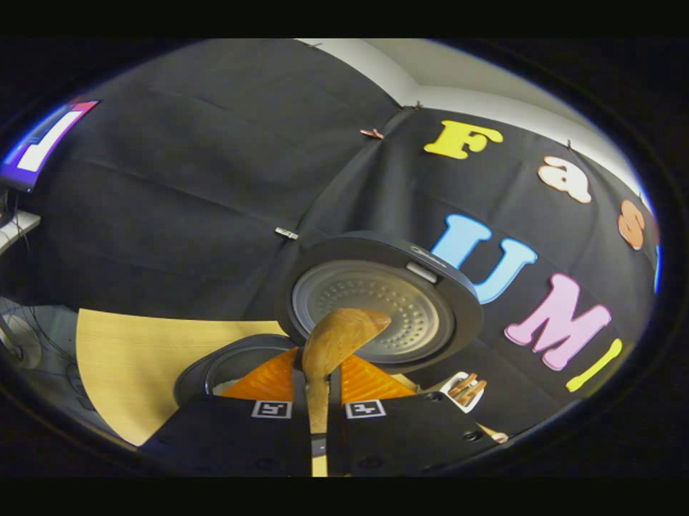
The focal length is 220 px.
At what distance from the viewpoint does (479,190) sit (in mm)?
619

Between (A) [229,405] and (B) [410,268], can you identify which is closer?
(A) [229,405]

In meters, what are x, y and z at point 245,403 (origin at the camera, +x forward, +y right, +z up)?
(0.060, -0.037, -0.066)

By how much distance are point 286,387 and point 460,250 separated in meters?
0.70

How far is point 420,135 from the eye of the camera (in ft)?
2.34

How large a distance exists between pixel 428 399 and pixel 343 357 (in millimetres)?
59

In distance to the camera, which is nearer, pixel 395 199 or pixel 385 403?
pixel 385 403

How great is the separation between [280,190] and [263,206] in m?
0.10

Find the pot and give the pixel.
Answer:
(225, 383)

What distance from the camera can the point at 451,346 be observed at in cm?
19.1

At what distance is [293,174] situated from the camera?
76.8 centimetres

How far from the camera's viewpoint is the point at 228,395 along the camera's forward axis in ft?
0.23

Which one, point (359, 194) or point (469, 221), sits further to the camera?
point (359, 194)

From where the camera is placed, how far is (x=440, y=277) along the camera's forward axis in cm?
16.6

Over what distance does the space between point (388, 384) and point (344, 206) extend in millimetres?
833

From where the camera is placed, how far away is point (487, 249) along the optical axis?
0.58 m

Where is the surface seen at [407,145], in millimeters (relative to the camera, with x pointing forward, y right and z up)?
(749, 281, 538)

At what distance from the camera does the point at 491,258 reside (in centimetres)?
56.3
